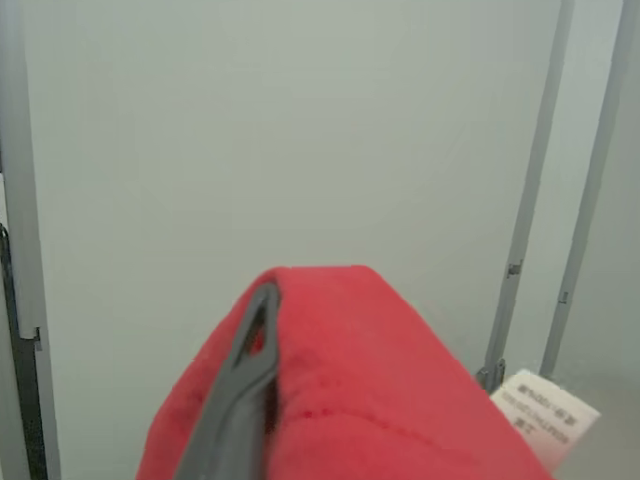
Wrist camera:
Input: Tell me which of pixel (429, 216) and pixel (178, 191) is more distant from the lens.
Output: Pixel (429, 216) is the more distant one.
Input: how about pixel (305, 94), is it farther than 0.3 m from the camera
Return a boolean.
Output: True
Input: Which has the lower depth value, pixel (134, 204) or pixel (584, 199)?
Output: Going with pixel (134, 204).
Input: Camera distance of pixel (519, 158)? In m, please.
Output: Approximately 1.056 m.
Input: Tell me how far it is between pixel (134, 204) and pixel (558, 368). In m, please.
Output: Roughly 1.013 m.
